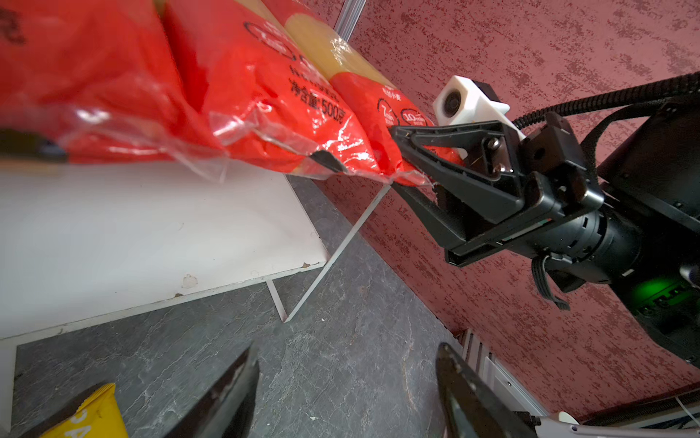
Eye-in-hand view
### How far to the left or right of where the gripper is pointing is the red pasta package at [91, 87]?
5 centimetres to the left.

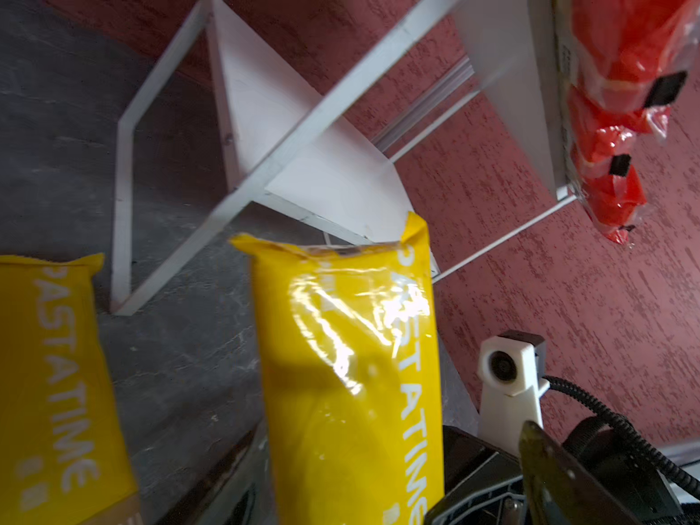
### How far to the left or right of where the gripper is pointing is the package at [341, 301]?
2 centimetres to the left.

